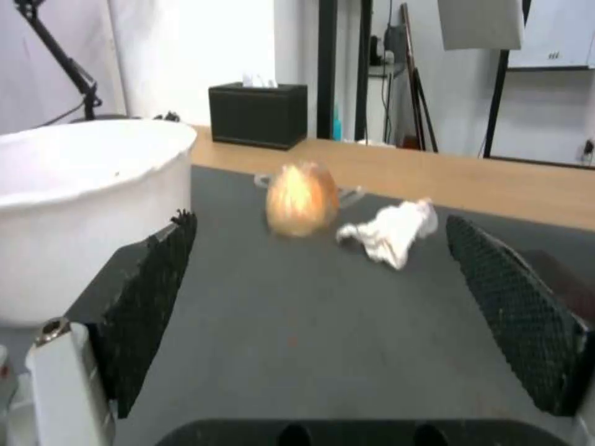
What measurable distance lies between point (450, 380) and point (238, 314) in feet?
0.56

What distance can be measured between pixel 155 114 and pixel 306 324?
896mm

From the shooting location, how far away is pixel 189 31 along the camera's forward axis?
2.653ft

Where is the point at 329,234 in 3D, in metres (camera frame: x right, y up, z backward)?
(0.037, -0.010, -0.359)

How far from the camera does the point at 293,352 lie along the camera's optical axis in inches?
9.16

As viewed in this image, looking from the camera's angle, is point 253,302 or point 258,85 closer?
point 253,302

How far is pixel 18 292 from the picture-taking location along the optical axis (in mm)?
233

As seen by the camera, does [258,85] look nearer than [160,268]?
No

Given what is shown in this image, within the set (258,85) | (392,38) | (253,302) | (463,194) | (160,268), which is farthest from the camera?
(392,38)

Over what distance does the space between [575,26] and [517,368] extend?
2.92m

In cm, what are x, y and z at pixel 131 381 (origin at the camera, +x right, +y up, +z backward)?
(-4.6, -3.2, -8.1)

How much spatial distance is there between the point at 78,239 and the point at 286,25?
0.69 m

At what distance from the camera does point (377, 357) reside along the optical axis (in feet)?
0.76

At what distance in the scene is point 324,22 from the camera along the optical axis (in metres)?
0.82

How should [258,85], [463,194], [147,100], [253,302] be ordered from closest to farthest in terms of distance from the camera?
[253,302], [463,194], [258,85], [147,100]

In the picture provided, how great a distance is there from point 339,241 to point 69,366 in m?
0.30

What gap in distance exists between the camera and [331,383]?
214 mm

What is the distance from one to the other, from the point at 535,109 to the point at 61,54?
304.9 centimetres

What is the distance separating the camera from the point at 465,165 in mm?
561

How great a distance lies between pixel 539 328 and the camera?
0.258 feet

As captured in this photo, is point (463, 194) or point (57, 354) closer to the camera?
point (57, 354)

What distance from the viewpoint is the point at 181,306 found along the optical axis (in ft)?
0.87

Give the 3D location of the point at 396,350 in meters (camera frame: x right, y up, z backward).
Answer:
(0.077, -0.075, -0.235)
